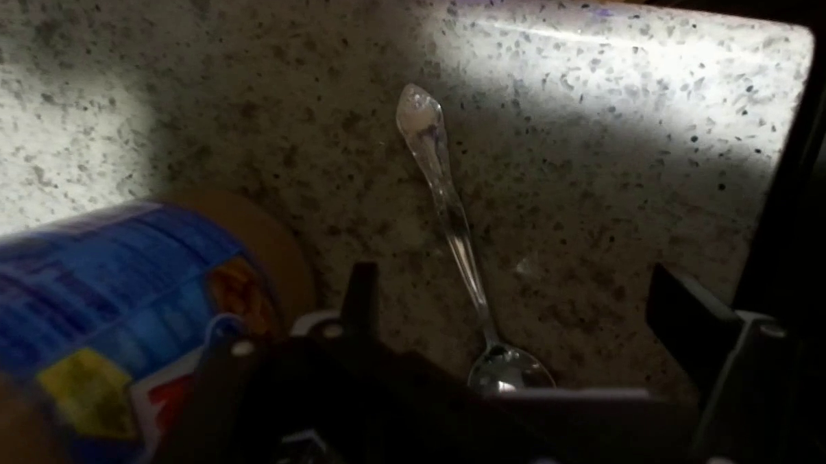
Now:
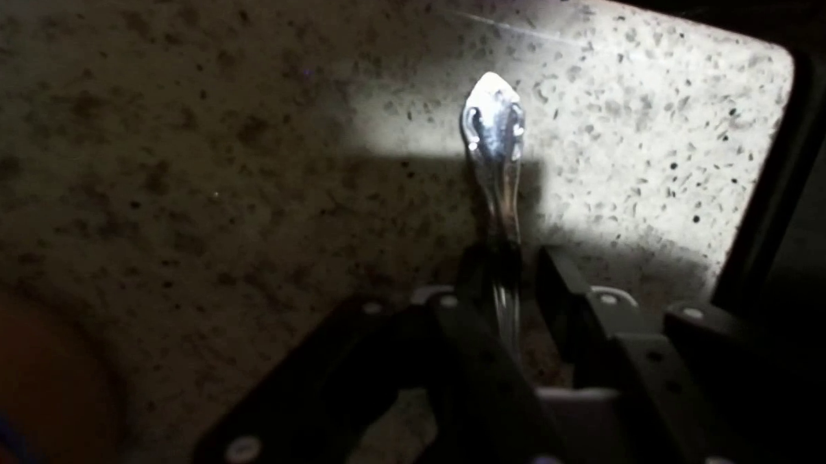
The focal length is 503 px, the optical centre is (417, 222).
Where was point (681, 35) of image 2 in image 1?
[693, 26]
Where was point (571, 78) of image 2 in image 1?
[592, 69]
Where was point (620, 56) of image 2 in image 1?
[635, 48]
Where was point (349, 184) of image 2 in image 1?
[419, 158]
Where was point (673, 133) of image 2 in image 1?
[691, 110]
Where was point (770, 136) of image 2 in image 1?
[792, 108]
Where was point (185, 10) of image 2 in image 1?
[308, 41]
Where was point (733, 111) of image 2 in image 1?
[750, 88]
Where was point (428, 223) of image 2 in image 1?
[479, 189]
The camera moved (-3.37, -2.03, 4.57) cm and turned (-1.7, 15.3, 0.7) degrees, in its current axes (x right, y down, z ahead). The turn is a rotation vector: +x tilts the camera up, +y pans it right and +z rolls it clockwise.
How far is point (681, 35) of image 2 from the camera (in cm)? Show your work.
Same point in image 1: (693, 26)
Lens distortion: small
With the camera's turn undone = (693, 26) rotated by (1.7, -15.3, -0.7) degrees = (537, 27)
Parallax in x = 537 - 681 = -144 px
Pixels from centre = 537 - 417 = 120 px
Depth = (focal length × move right - pixels from centre × move ahead) / parallax = (503 × (-3.37) - 120 × 4.57) / (-144) = (-1695.11 - 548.4) / (-144) = -2243.51 / (-144) = 15.6 cm
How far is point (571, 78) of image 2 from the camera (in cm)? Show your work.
Same point in image 1: (592, 69)
Lens distortion: small
With the camera's turn undone = (592, 69) rotated by (1.7, -15.3, -0.7) degrees = (450, 60)
Parallax in x = 450 - 571 = -121 px
Pixels from centre = 450 - 417 = 33 px
Depth = (focal length × move right - pixels from centre × move ahead) / parallax = (503 × (-3.37) - 33 × 4.57) / (-121) = (-1695.11 - 150.81) / (-121) = -1845.92 / (-121) = 15.3 cm
